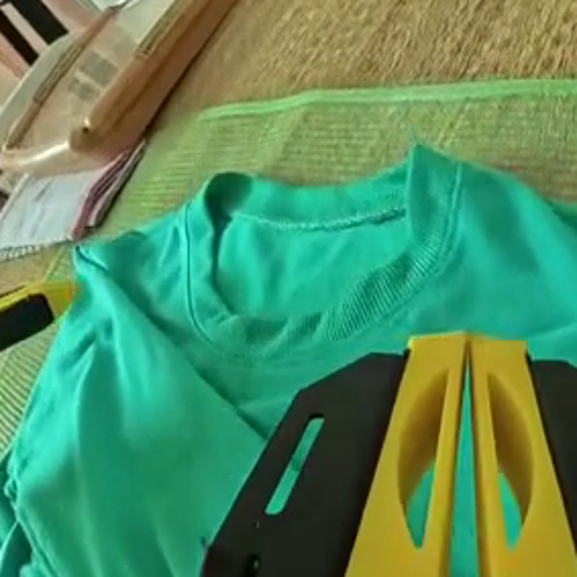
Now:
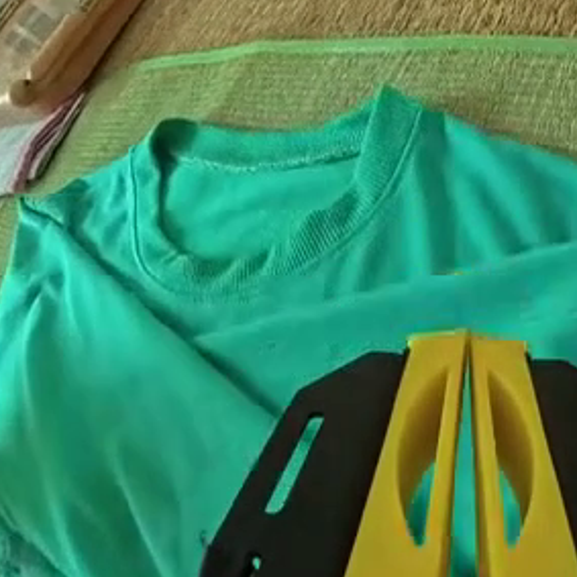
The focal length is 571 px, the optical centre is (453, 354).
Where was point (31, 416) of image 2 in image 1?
[79, 471]
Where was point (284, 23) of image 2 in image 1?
[340, 71]
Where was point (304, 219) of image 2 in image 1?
[358, 280]
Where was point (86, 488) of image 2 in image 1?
[130, 549]
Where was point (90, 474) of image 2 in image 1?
[135, 534]
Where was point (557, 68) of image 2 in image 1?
out of view
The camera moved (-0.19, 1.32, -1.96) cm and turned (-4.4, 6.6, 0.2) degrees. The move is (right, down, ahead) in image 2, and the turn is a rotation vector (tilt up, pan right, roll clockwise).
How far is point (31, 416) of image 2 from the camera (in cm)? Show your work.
Same point in image 1: (79, 471)
Lens distortion: too large to triangulate
Estimated depth ≈ 34.5 cm
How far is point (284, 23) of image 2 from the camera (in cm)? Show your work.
Same point in image 1: (340, 71)
Lens distortion: too large to triangulate
Estimated depth ≈ 40.9 cm
